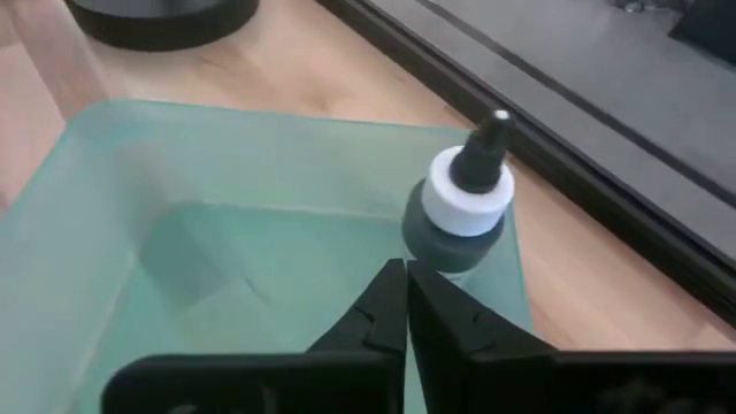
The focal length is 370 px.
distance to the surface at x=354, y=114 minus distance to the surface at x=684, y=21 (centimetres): -165.3
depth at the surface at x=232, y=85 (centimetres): 27.6
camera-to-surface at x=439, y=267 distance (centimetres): 13.9
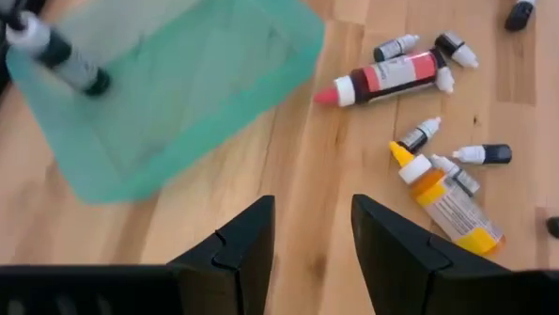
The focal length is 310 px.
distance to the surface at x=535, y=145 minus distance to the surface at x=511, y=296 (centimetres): 24.8
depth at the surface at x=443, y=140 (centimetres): 29.6
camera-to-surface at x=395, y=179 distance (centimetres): 29.0
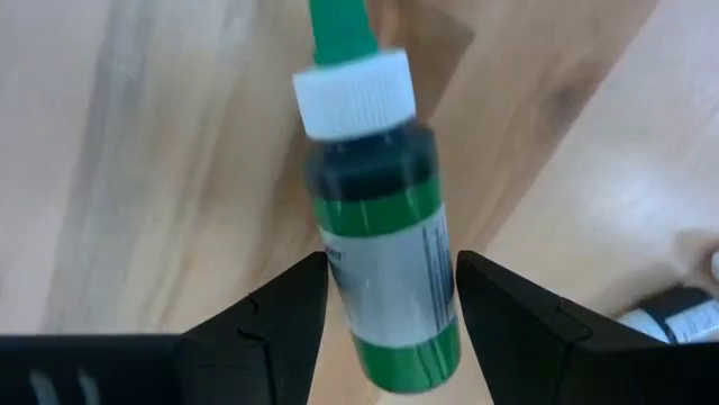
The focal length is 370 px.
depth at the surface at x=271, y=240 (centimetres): 12.2
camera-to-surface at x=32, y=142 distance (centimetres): 9.9
